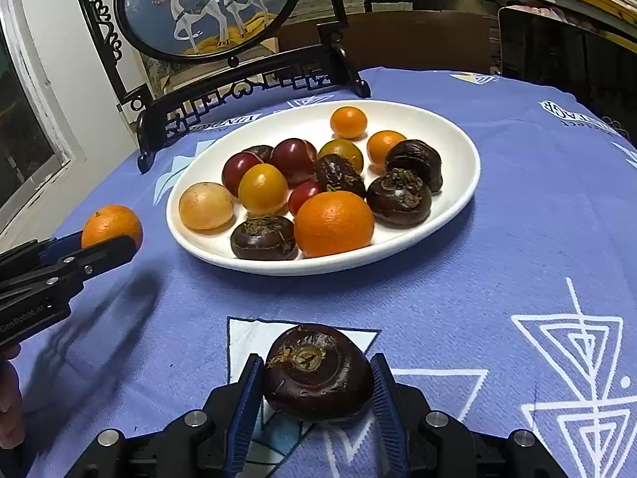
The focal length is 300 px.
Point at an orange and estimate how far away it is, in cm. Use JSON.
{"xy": [333, 221], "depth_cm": 15.0}
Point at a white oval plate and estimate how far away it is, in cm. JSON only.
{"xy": [309, 121], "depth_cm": 30.7}
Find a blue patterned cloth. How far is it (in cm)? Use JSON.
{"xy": [555, 310], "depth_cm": 13.5}
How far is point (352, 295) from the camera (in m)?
0.173
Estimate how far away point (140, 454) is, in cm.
6.6
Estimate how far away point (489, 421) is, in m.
0.111
